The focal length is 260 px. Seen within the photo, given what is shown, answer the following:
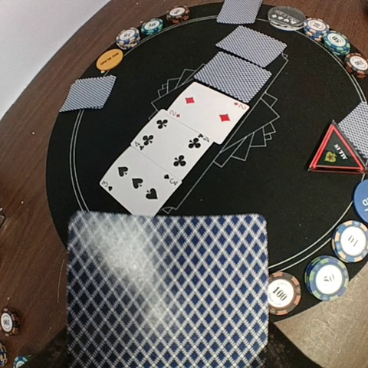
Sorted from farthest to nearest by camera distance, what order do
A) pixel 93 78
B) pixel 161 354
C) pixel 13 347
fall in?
1. pixel 93 78
2. pixel 13 347
3. pixel 161 354

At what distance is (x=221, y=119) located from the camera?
0.289m

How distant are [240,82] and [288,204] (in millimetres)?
163

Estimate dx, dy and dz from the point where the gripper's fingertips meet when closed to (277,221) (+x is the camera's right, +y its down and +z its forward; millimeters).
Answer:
(96, -20, 146)

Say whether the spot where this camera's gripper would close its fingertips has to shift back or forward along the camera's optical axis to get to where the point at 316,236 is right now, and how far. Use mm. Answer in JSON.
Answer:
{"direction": "forward", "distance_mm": 132}

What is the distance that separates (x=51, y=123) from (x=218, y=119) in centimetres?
26.5

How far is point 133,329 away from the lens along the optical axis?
6.3 cm

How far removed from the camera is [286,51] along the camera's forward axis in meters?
0.308

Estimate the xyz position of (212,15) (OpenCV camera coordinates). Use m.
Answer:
(0.051, -0.281, 0.369)

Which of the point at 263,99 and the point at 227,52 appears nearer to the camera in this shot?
the point at 263,99

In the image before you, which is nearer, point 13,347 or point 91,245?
point 91,245

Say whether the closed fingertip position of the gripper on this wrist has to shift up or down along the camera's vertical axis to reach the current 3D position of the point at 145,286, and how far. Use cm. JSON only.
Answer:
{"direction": "up", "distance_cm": 2.7}

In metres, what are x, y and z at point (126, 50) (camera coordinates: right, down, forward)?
(-0.092, -0.223, 0.384)

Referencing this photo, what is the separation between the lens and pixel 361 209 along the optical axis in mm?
216

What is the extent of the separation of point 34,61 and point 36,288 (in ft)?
1.473

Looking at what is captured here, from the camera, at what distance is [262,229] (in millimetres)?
77

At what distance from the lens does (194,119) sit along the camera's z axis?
299 mm

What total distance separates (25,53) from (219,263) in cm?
56.4

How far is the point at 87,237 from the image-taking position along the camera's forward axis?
0.234 ft

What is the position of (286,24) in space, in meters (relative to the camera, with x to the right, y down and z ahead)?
(0.159, -0.242, 0.321)

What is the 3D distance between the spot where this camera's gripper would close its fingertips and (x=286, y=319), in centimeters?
16.7

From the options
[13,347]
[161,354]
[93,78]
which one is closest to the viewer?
[161,354]

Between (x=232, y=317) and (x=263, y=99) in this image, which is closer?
(x=232, y=317)

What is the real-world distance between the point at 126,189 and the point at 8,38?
41.0 cm

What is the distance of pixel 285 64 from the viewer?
0.986ft

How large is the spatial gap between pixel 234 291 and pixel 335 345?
210mm

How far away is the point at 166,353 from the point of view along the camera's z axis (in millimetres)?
62
